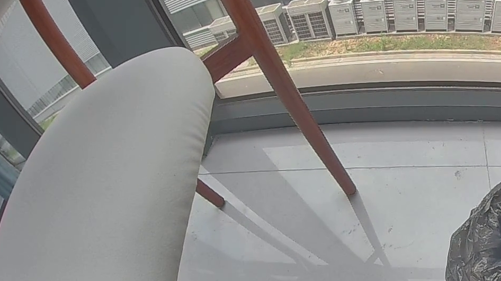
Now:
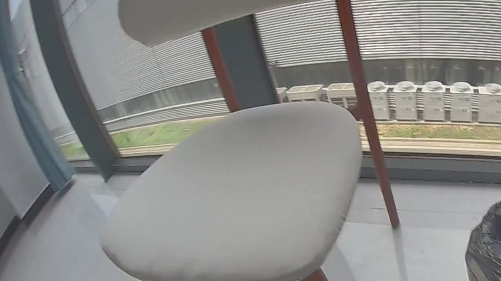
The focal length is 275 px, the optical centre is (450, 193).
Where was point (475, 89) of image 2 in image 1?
out of view
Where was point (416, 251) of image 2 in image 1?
[382, 231]
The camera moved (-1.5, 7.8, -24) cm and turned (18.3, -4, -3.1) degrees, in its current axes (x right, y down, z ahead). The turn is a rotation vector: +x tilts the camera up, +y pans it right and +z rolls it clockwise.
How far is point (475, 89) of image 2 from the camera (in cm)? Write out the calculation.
Match in image 1: out of view, so can't triangulate
Depth by eye ≈ 82.6 cm
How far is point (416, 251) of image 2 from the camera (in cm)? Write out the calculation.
Match in image 1: (382, 231)
Lens distortion: small
With the camera's turn undone = (382, 231) rotated by (-18.3, 4, 3.1) degrees = (392, 323)
Disparity in y = 323 − 251 = 72 px
Pixels from centre = 323 − 193 = 130 px
Depth = (focal length × move down − pixels from centre × move ahead) ÷ disparity = (275 × 7.8 − 130 × (-24)) ÷ 72 = (2145 − (-3120)) ÷ 72 = 5265 ÷ 72 = 73.1 cm
